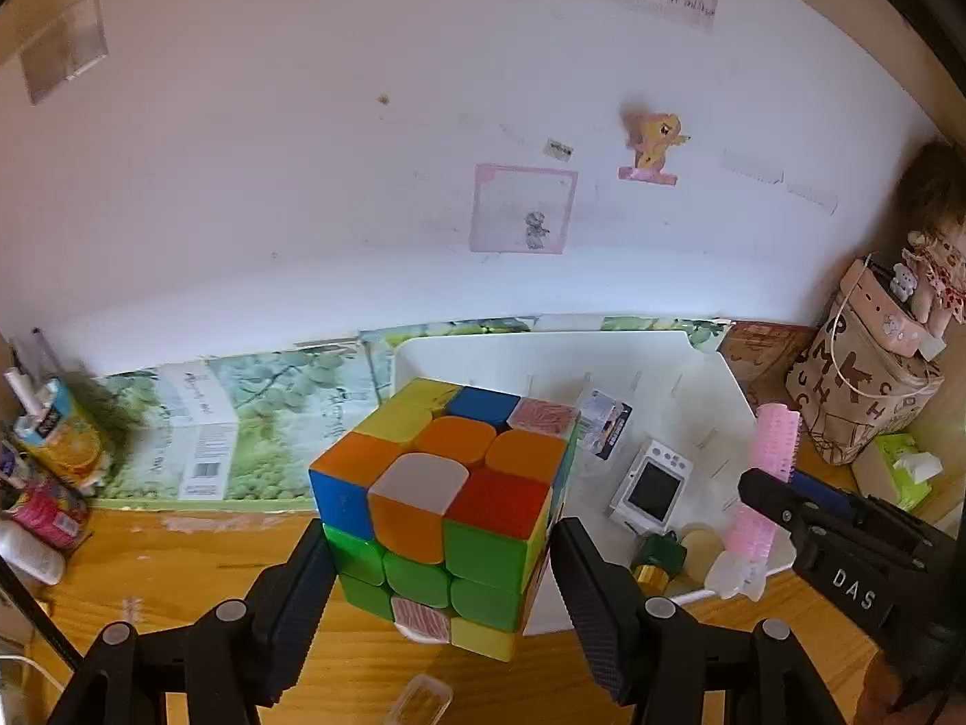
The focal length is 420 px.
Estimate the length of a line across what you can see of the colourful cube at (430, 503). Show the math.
Physical size ~ 7.2 cm
Edge pixels: (399, 625), (461, 387)
Size in the image = sqrt((461 - 399)**2 + (625 - 387)**2) = 246 px
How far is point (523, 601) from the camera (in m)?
0.090
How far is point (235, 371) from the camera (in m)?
0.365
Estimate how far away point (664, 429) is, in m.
0.397
